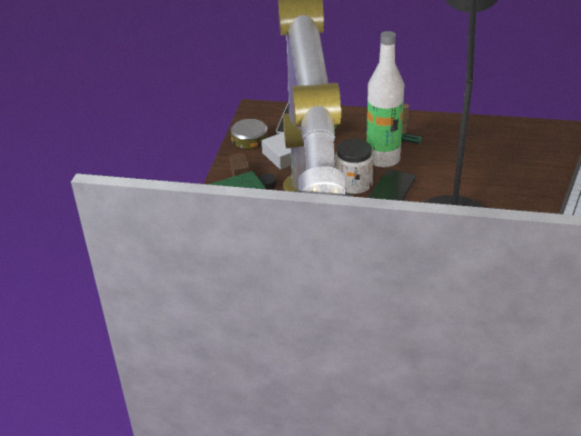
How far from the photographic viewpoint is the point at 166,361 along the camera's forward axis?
139.1cm

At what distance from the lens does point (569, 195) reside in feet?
5.631

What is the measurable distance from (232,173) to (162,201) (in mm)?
662

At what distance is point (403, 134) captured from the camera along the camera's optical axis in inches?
75.23

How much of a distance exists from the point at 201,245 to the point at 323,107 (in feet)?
1.084

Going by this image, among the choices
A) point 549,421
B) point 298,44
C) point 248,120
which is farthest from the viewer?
point 248,120

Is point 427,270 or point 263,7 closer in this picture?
point 427,270

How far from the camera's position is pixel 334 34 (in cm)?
445.1

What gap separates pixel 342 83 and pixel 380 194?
2.373 meters

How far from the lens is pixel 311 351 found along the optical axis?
1.309 m

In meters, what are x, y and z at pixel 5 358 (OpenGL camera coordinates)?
(-0.929, -0.458, -2.715)

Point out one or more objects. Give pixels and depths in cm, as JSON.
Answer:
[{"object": "block", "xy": [239, 163], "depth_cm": 180.3}, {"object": "jar", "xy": [355, 164], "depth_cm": 172.0}]

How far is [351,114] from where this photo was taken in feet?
6.627

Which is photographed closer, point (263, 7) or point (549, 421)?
point (549, 421)

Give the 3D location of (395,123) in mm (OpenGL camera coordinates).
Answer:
(224, 203, -1779)

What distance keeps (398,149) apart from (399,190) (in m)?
0.116

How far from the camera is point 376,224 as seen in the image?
1127 millimetres

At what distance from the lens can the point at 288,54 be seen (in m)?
1.525
